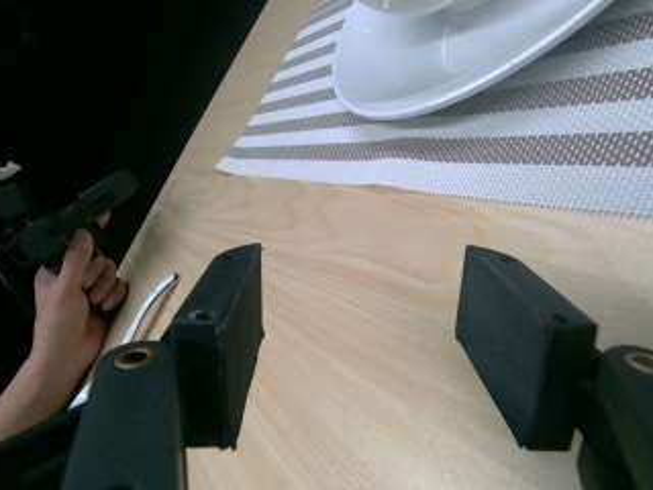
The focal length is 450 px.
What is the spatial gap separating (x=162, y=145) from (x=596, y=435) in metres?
1.16

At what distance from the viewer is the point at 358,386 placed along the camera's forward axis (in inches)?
6.48

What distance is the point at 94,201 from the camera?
0.38 meters

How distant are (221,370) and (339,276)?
0.434 feet

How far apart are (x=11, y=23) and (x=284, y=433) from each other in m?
1.08

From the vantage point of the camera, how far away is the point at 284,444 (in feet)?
0.59

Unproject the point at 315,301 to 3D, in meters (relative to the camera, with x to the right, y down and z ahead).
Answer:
(-0.005, 0.026, 0.208)

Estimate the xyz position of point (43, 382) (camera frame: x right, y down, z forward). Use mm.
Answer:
(-257, 125, 395)

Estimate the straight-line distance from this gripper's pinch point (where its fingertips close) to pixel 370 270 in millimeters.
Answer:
78

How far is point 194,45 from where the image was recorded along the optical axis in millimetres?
1086

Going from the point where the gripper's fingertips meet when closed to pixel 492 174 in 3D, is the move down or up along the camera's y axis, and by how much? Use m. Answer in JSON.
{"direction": "up", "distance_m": 0.032}

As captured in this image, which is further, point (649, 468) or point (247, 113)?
point (247, 113)

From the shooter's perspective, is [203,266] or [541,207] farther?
[203,266]

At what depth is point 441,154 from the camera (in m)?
0.19

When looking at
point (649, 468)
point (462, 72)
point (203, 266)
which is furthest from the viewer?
point (203, 266)

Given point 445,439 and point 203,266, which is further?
point 203,266

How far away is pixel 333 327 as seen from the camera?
190mm

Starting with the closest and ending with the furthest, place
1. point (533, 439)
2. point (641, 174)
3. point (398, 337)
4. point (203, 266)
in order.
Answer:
point (533, 439), point (641, 174), point (398, 337), point (203, 266)

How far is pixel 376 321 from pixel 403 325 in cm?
1.4

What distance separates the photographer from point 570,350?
0.07m

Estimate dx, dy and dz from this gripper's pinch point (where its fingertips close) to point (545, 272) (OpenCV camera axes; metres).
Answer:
(0.058, 0.002, 0.018)

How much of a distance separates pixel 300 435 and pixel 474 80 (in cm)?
15.0

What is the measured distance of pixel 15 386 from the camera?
1.293 feet

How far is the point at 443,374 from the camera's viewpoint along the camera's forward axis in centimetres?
14.1

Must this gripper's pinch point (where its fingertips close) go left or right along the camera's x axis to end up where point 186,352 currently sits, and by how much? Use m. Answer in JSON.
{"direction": "left", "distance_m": 0.029}

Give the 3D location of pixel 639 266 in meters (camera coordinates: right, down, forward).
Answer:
(0.079, 0.005, 0.113)

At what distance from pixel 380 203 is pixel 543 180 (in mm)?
75
